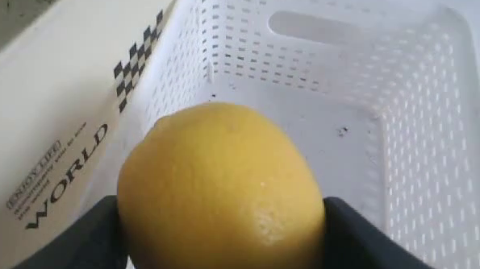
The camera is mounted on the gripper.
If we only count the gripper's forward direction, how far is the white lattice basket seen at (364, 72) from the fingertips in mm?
143 millimetres
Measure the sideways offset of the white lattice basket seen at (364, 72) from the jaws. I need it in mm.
Right by 90 millimetres
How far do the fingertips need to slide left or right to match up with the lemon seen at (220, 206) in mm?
Left by 2 millimetres
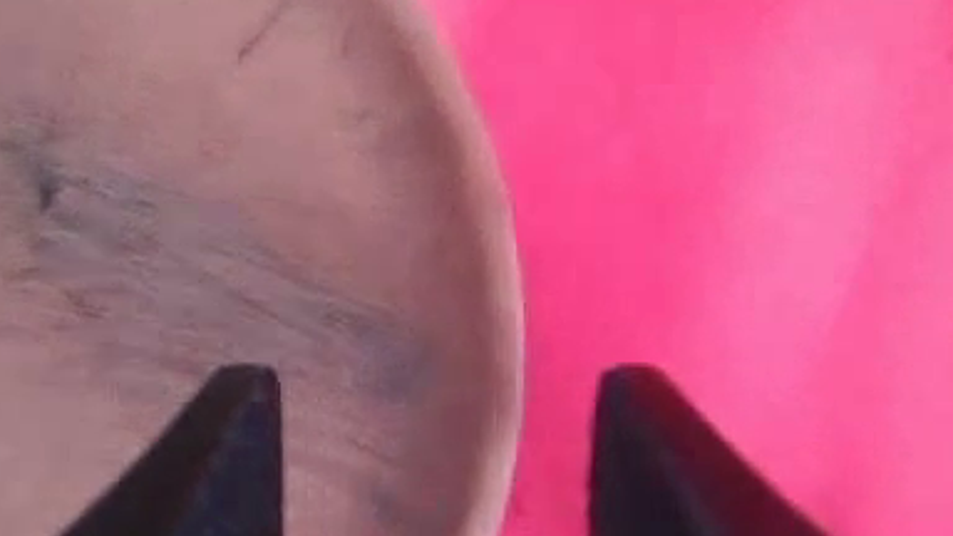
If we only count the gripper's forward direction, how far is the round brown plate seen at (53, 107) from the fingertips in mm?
51 millimetres
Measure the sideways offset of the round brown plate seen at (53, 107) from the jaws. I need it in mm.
Left by 51 millimetres
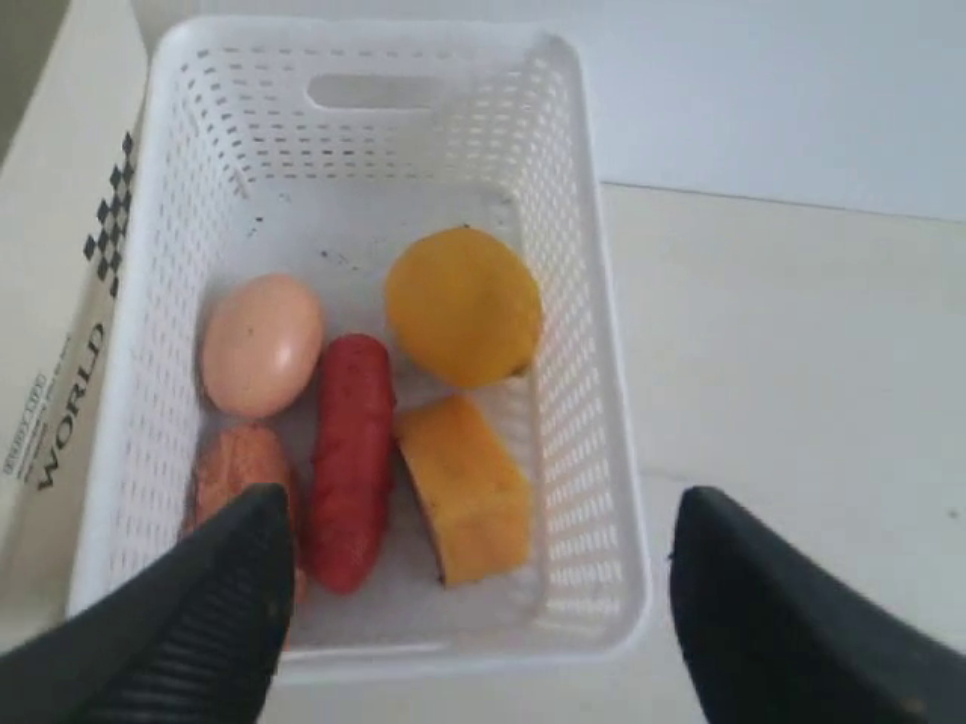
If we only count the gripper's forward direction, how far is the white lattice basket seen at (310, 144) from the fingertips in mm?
220 millimetres
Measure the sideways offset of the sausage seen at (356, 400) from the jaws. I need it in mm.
Left by 45 millimetres
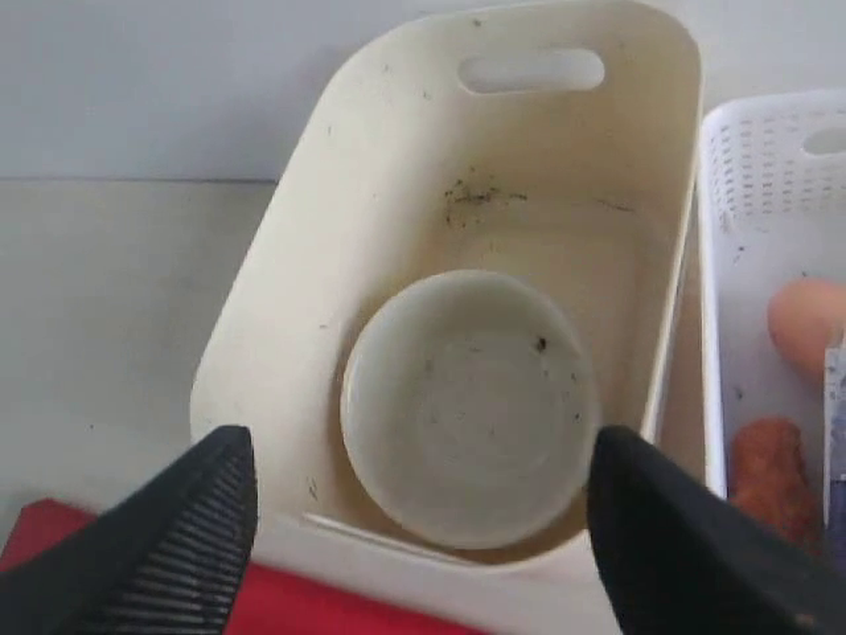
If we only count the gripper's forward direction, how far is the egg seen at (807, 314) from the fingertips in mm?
171 millimetres
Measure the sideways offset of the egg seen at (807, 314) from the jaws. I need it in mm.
Right by 174 millimetres
